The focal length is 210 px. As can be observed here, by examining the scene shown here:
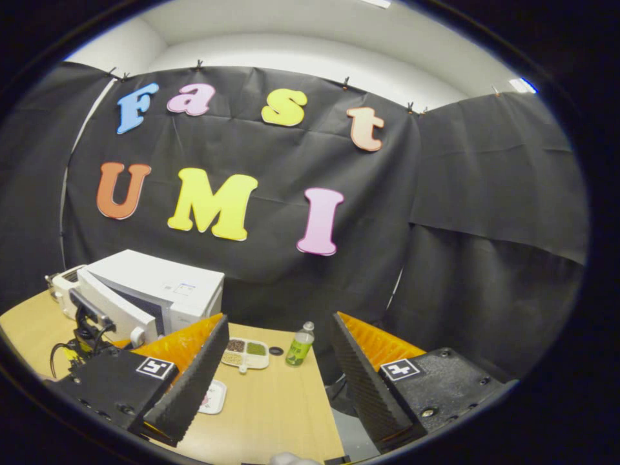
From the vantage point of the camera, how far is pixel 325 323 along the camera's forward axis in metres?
0.936

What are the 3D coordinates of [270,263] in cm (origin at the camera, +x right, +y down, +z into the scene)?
(-16.3, 14.7, 85.1)

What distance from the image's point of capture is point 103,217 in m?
0.600

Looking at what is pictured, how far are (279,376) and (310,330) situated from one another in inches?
7.91

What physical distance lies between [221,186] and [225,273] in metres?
0.431

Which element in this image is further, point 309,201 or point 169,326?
point 309,201

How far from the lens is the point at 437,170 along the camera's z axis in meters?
0.780

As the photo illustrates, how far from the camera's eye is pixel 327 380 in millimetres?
1043

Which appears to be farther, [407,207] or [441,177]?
[407,207]

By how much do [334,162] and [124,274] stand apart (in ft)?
3.064

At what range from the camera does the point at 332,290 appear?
0.916 metres

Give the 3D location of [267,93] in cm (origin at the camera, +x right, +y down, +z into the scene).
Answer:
(-17.1, -77.2, 78.0)

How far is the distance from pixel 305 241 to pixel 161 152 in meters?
0.775

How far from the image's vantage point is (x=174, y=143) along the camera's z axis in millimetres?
682

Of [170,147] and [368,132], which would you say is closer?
[170,147]

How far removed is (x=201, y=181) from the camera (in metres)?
0.763

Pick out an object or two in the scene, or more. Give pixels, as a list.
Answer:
- door (108, 310)

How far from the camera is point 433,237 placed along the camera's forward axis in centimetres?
76.4
